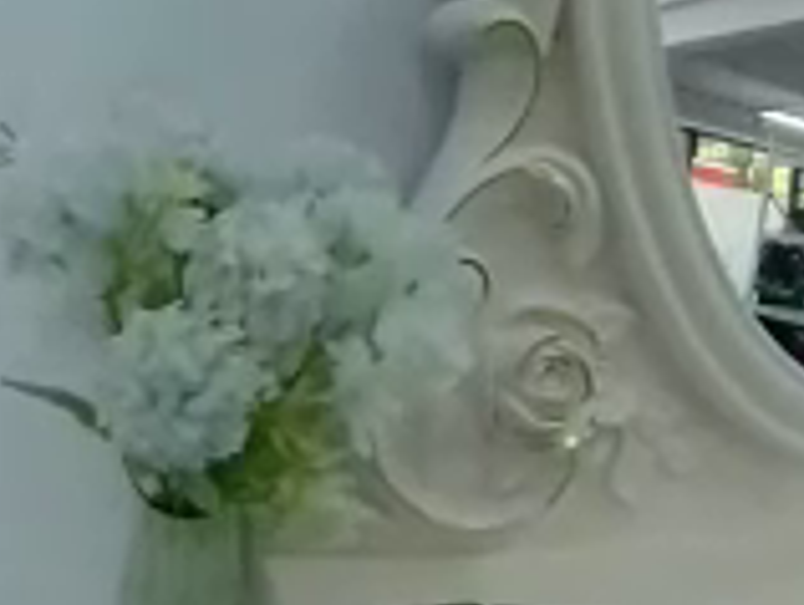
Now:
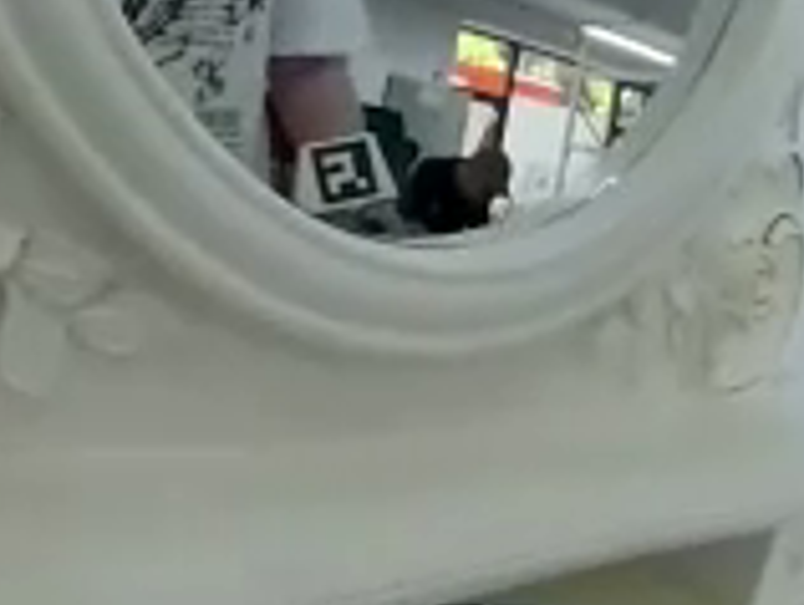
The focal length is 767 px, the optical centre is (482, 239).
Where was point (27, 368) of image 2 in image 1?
[631, 486]
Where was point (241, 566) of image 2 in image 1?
out of view
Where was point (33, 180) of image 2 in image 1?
[640, 352]
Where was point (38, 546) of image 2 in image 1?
out of view
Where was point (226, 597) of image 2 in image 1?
out of view
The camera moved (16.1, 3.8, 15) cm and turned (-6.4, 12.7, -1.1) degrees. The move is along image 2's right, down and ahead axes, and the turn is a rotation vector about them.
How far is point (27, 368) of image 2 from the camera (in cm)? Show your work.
Match in image 1: (631, 486)
Lens distortion: too large to triangulate
Depth: about 26.9 cm
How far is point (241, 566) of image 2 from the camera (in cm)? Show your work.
Match in image 1: out of view, so can't triangulate
Depth: about 24.2 cm
